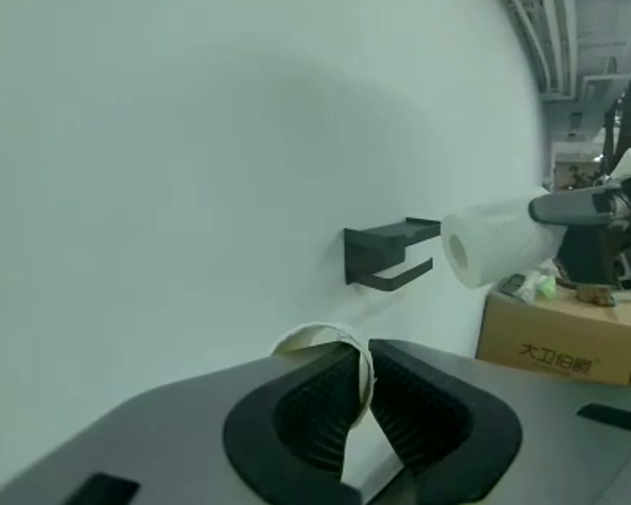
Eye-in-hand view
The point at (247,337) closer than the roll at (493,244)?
No.

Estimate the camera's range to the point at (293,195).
313 mm.

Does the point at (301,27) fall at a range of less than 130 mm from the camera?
No.

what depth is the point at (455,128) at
553 mm.

